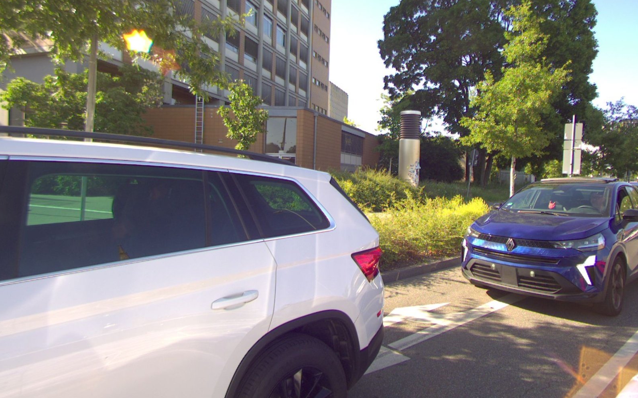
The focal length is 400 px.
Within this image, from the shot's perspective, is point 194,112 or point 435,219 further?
point 194,112

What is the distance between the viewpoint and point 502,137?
10.7 m

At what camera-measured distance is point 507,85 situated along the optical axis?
11.2 meters

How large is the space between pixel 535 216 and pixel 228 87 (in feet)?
13.6

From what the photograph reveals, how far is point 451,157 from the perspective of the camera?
40789mm

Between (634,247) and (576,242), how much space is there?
1.18 meters

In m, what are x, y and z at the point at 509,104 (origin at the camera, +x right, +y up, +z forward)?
(5.00, 2.38, 10.25)

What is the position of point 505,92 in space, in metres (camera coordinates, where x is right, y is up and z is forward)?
(5.25, 2.89, 10.98)

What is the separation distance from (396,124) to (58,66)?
1895 cm

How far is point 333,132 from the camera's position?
88.5 ft

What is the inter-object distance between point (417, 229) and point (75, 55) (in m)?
6.35

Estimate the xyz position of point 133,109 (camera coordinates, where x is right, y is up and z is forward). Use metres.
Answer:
(-9.67, 4.49, 20.76)

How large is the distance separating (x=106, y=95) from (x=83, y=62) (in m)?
17.6

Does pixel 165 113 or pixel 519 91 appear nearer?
pixel 519 91

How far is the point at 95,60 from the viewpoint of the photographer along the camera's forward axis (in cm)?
441

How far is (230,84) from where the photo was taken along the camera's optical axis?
4806 millimetres

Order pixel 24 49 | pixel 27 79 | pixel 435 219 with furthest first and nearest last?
pixel 27 79
pixel 435 219
pixel 24 49

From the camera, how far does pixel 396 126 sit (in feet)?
73.9

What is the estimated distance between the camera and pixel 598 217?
4761mm

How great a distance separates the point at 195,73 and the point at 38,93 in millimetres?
20412

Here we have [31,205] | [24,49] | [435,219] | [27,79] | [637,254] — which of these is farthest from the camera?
[27,79]

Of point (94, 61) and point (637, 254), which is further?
point (637, 254)

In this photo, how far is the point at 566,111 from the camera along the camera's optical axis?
1228 inches
